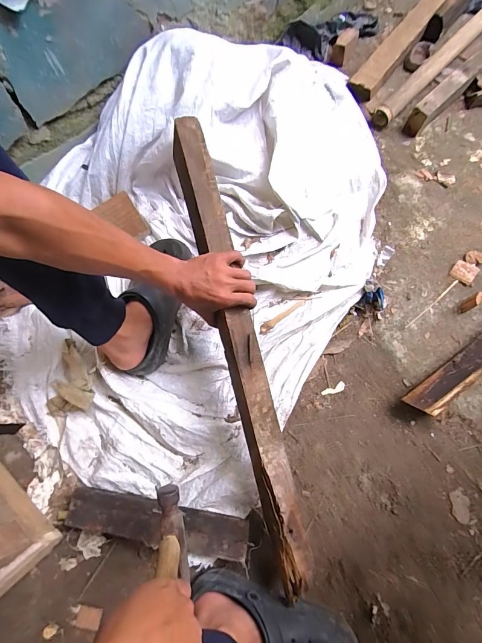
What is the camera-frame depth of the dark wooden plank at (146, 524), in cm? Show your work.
Opposite edges: (69, 505), (247, 544)
Real span parallel to the image plane ≈ 31.5 cm
Span in pixels = √((247 − 69)² + (544 − 505)²) = 182 px
Focal length ≈ 350 px
Depth = focal length × real span ÷ span in pixels = 350 × 31.5 ÷ 182 = 60.6 cm
